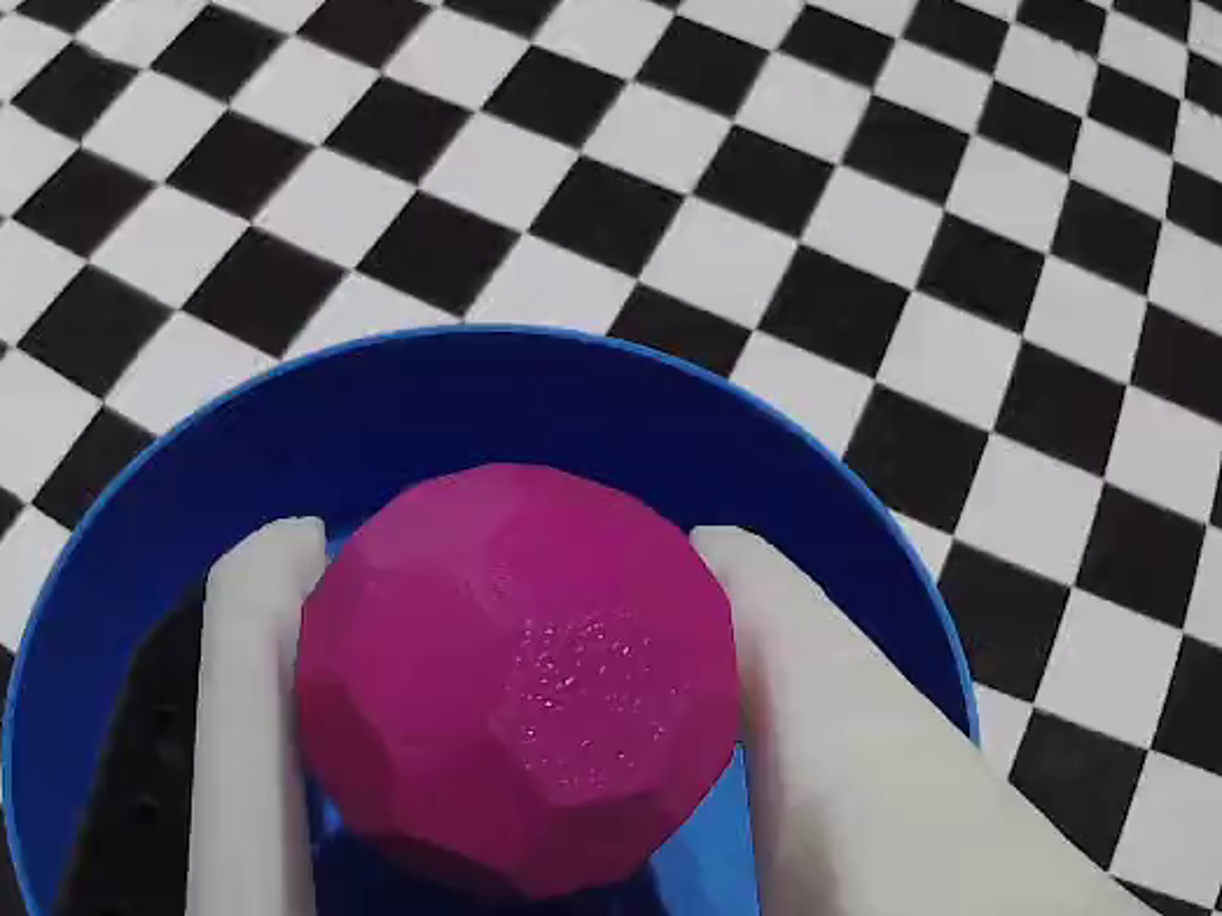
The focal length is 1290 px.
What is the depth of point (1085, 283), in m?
0.21
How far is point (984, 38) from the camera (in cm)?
24.4
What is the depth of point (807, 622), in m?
0.10
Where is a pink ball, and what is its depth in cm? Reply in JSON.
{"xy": [517, 685], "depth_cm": 8.7}
